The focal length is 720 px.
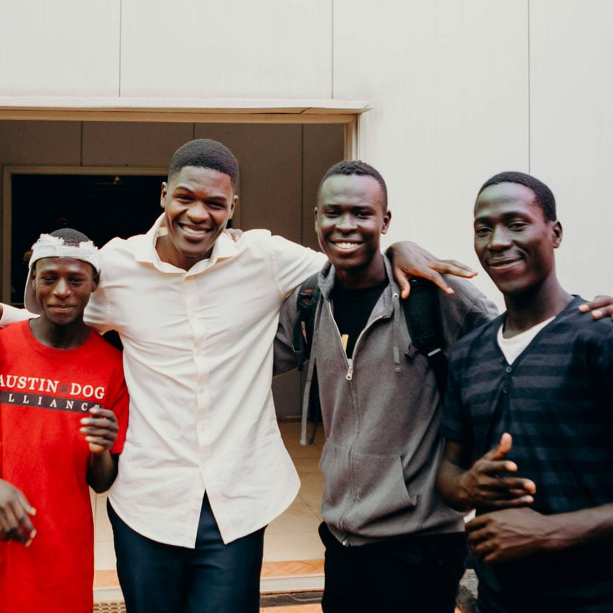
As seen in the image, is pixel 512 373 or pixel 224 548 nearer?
pixel 512 373

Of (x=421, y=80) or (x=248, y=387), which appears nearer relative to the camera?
(x=248, y=387)

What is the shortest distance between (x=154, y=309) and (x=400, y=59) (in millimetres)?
2608

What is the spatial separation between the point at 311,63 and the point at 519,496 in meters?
3.20

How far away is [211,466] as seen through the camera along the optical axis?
251 cm

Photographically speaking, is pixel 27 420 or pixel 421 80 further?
pixel 421 80

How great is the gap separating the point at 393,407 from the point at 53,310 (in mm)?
1238

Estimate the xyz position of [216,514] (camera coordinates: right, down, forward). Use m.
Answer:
(-0.31, 0.72, 2.49)

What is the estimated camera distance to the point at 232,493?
251cm

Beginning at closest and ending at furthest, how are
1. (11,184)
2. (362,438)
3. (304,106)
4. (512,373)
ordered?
(512,373), (362,438), (304,106), (11,184)

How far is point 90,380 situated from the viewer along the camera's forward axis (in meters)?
2.57

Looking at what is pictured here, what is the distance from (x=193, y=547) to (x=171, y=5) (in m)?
3.19

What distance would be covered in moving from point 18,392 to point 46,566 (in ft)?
1.97

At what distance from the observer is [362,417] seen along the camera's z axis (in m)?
2.44

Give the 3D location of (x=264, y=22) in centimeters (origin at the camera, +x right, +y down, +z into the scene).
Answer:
(-25, -170, 431)

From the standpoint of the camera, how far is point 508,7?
4462 millimetres

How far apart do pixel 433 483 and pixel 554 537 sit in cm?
64

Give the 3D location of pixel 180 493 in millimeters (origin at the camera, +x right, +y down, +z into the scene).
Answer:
(-434, 646, 2485)

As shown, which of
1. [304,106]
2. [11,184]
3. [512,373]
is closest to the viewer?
[512,373]

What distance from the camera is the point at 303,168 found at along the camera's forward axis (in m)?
9.31

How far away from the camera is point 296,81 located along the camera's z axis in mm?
4323

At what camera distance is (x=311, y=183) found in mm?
9319

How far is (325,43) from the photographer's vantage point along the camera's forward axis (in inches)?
171
